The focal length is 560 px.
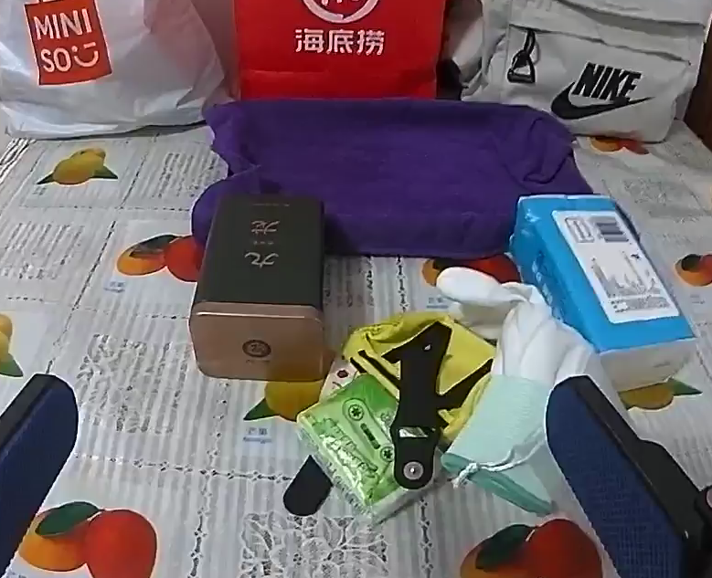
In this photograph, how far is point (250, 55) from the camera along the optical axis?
57.2 cm

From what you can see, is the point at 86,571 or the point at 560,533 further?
the point at 560,533

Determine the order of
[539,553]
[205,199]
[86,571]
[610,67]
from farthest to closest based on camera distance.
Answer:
1. [610,67]
2. [205,199]
3. [539,553]
4. [86,571]

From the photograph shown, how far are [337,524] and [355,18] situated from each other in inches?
19.06

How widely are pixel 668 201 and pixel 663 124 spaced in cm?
14.8

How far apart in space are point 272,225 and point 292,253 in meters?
0.030

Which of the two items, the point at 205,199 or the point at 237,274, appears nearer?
the point at 237,274

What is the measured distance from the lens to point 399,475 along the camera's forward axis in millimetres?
291

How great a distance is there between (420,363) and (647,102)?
0.499 meters

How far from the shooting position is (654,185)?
22.70 inches

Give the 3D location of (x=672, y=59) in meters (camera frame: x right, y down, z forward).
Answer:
(0.408, -0.274, 0.586)

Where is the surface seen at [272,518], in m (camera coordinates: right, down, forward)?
(-0.044, 0.130, 0.296)

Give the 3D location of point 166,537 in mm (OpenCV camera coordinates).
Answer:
(-101, 141, 278)

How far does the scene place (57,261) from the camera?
42.0 centimetres

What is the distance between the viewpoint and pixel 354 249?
1.456 feet

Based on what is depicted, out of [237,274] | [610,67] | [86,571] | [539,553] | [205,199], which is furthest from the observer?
[610,67]

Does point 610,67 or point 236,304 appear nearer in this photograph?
point 236,304

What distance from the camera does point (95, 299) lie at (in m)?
0.395

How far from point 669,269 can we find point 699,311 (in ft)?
0.177

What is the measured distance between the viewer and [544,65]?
58.0 cm

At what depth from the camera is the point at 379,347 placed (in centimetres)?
36.1

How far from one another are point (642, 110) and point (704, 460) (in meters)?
0.457

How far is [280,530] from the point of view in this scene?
0.954ft
